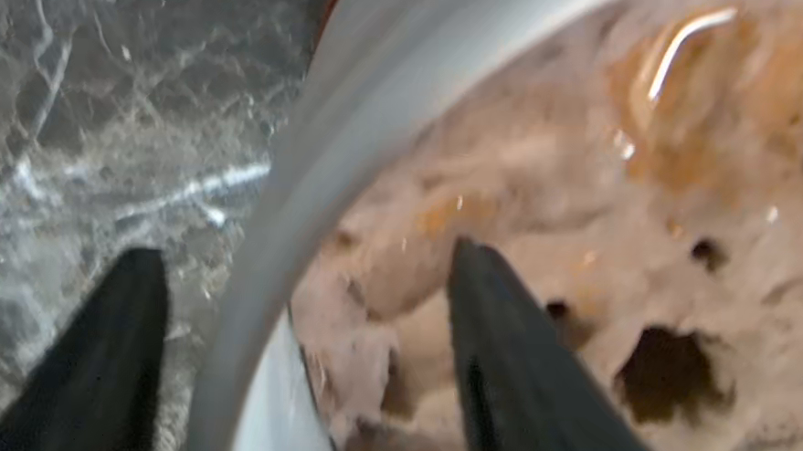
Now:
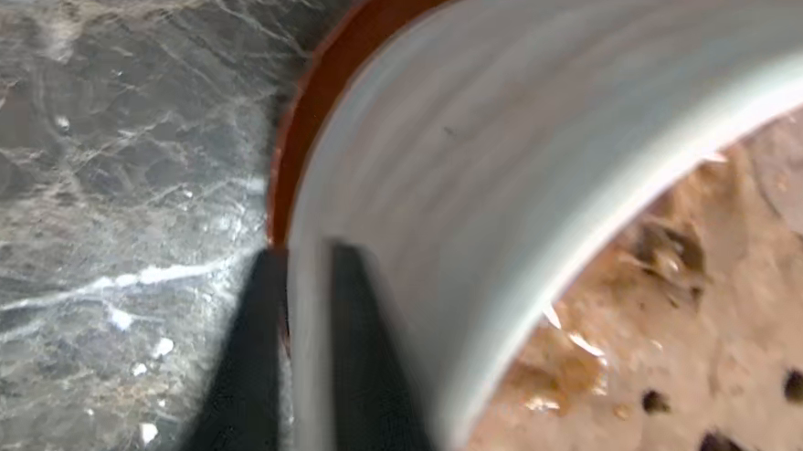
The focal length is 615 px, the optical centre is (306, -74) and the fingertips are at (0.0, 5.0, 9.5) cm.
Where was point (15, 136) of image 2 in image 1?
[90, 72]
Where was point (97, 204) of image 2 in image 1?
[172, 121]
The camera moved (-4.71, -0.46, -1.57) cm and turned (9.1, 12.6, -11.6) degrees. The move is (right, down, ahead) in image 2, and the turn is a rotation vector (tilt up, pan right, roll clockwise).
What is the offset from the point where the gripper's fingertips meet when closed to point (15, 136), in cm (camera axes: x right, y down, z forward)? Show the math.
Match in image 1: (90, 72)
Lens distortion: small
Corrected for the turn = (90, 72) rotated by (-9.1, -12.6, 11.6) degrees = (-135, 134)
Disparity in x = -135 - 15 = -150 px
Pixels from centre = -135 - 306 = -441 px
Depth = (focal length * move right - pixels from centre * move ahead) / disparity = (615 * (-4.71) - (-441) * (-1.57)) / (-150) = (-2896.65 - 692.37) / (-150) = -3589.02 / (-150) = 23.9 cm
Right of the camera ≈ -11.3 cm
Down from the camera ≈ 7.6 cm
From the fingertips = (right, down, depth) - fingertips = (-11.3, 7.6, 23.9) - (0.0, 5.0, 9.5) = (-11.3, 2.6, 14.4) cm
Would closing now pinch that exact spot? no
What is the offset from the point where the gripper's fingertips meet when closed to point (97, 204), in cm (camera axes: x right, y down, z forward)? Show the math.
Match in image 1: (172, 121)
Lens distortion: small
Corrected for the turn = (172, 121) rotated by (-9.1, -12.6, 11.6) degrees = (-48, 206)
Disparity in x = -48 - 97 = -145 px
Pixels from centre = -48 - 306 = -354 px
Depth = (focal length * move right - pixels from centre * move ahead) / disparity = (615 * (-4.71) - (-354) * (-1.57)) / (-145) = (-2896.65 - 555.78) / (-145) = -3452.43 / (-145) = 23.8 cm
Right of the camera ≈ -8.1 cm
Down from the camera ≈ 10.1 cm
From the fingertips = (right, down, depth) - fingertips = (-8.1, 10.1, 23.8) - (0.0, 5.0, 9.5) = (-8.1, 5.1, 14.3) cm
Would closing now pinch that exact spot? no
